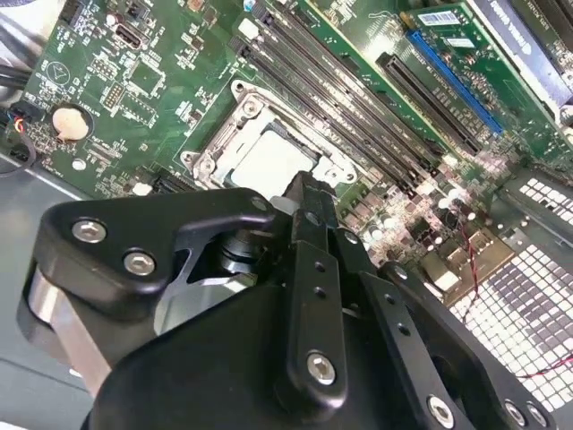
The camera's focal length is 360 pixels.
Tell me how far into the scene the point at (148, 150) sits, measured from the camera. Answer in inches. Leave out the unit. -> 8.9
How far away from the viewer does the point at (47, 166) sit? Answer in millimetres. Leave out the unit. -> 226
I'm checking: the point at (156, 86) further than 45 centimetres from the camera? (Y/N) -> N
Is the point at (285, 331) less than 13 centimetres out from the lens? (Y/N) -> Y
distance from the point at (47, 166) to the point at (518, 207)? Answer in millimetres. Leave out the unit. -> 317
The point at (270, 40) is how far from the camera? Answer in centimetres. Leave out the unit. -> 19.8
